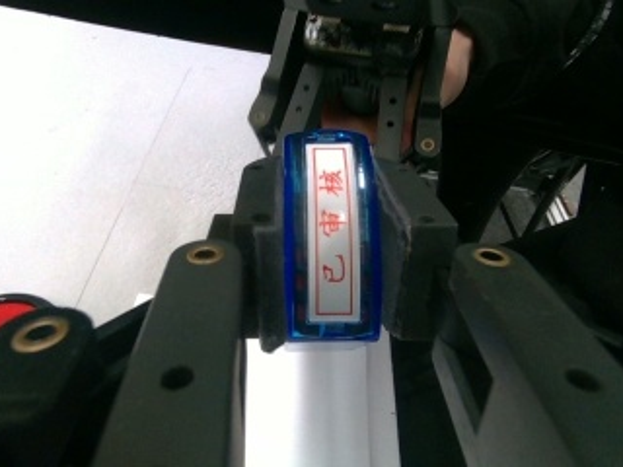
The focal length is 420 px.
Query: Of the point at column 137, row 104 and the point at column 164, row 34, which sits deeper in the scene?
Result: The point at column 164, row 34.
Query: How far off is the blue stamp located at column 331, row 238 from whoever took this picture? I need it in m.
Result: 0.085 m.
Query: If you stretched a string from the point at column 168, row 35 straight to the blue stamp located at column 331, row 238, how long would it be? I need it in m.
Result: 0.529 m.
